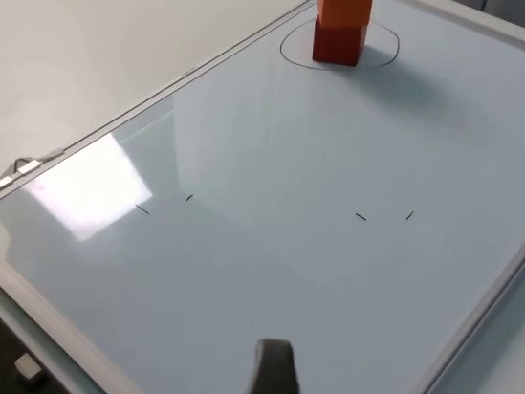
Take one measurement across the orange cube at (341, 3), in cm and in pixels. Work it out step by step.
Physical size: about 5.2 cm
Edges: (317, 3), (371, 3)
Apparent size = 371 - 317 = 54 px
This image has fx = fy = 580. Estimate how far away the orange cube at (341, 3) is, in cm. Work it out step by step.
Depth = focal length * physical size / apparent size = 580 * 5.2 / 54 = 55.9 cm
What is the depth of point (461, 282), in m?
0.455
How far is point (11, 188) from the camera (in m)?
0.532
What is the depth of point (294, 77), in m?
0.634
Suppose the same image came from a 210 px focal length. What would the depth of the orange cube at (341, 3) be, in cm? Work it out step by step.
Depth = focal length * physical size / apparent size = 210 * 5.2 / 54 = 20.2 cm
